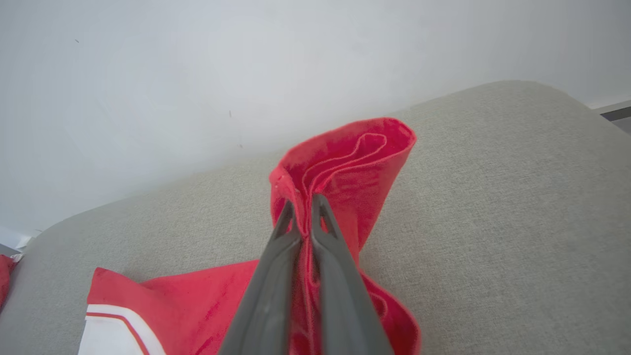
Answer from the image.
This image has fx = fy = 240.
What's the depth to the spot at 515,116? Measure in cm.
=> Maybe 27.4 cm.
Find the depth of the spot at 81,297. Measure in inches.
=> It's 10.5 in away.
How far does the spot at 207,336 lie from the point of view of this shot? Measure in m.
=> Maybe 0.192 m.
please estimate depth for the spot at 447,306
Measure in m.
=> Somewhere near 0.174 m.
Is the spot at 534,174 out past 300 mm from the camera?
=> No
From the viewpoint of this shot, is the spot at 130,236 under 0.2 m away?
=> No
